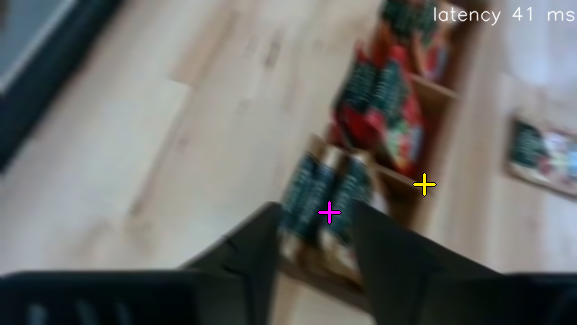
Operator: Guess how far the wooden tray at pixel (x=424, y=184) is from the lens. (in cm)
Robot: 18.4
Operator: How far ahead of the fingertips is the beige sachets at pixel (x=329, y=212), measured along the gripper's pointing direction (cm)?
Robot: 3.8
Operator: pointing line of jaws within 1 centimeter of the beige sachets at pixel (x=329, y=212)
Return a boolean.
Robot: False
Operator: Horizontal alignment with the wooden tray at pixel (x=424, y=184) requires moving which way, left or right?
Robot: right
